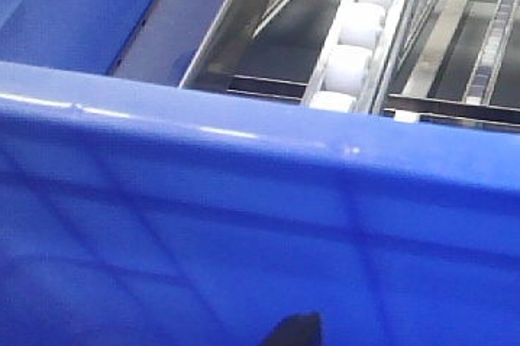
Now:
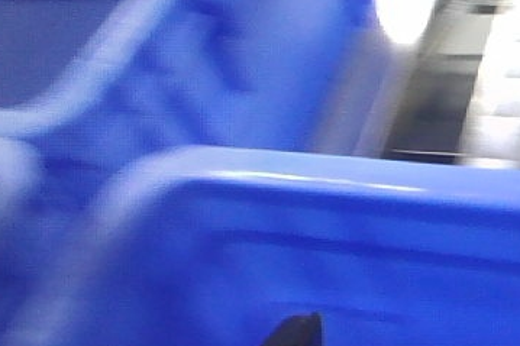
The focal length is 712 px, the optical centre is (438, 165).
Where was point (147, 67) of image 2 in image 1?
out of view
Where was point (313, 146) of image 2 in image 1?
[124, 66]
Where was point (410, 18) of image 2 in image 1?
out of view
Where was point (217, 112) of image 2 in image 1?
out of view
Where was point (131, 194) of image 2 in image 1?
out of view
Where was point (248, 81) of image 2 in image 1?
out of view
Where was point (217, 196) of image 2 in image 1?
out of view
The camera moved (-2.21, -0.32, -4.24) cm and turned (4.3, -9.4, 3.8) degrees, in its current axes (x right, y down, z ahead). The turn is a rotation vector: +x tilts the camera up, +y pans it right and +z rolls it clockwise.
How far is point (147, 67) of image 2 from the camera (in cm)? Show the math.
In image 1: out of view, so can't triangulate
Depth ≈ 31.5 cm
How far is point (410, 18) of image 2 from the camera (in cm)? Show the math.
In image 1: out of view, so can't triangulate
Depth ≈ 51.3 cm
